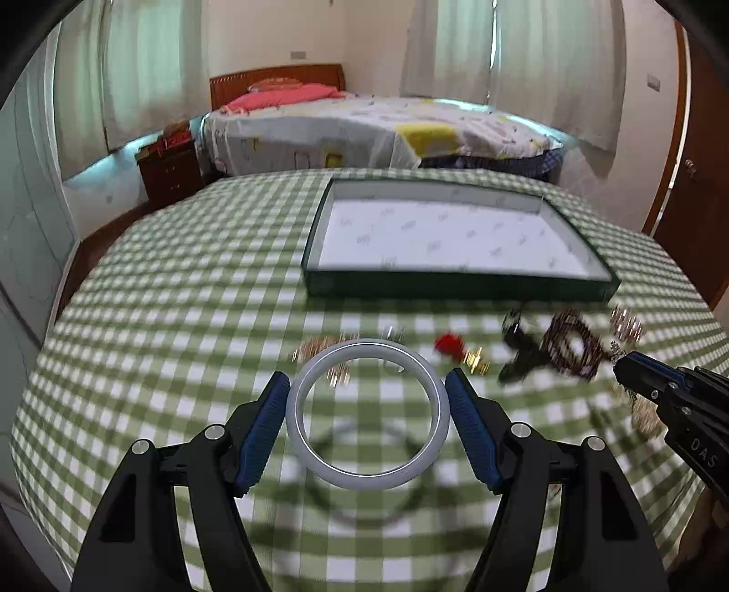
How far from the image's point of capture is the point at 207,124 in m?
1.498

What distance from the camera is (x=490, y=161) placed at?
2.669 feet

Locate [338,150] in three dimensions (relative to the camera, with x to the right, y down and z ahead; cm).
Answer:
(-8.1, -42.1, 68.1)

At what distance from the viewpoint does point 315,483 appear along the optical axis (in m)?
0.131

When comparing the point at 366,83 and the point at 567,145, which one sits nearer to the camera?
the point at 567,145

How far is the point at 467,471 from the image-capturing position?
13.5cm

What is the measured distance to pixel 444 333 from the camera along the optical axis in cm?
20.9

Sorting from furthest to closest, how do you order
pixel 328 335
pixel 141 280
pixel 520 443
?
pixel 141 280
pixel 328 335
pixel 520 443

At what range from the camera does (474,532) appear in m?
0.107

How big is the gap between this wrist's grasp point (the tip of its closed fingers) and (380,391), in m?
0.051

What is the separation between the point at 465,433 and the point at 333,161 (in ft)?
2.583

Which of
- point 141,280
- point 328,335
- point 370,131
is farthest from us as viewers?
point 370,131

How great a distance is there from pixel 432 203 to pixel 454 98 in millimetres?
1807

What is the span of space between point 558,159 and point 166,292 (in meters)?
1.827

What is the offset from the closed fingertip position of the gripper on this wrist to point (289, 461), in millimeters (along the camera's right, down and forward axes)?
(-46, 57, 9)

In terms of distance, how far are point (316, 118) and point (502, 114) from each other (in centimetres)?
141.6

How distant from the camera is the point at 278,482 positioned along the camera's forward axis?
12.9 centimetres

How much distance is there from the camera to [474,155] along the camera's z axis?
2.416ft

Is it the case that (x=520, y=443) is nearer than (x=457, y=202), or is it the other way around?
(x=520, y=443)

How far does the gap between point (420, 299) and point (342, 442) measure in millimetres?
133

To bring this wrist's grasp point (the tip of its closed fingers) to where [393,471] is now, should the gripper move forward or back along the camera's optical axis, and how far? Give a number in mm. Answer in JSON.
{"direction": "back", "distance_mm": 37}

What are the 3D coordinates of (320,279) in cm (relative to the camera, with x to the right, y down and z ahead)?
(-3.7, -2.0, 21.5)

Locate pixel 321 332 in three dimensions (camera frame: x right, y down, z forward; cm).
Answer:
(-3.5, 2.1, 21.0)

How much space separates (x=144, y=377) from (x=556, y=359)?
1.101 ft

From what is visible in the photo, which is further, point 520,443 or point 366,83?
point 366,83

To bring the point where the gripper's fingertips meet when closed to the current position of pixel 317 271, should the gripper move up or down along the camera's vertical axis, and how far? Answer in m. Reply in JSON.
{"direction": "up", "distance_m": 0.060}

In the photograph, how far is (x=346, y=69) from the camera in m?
2.085
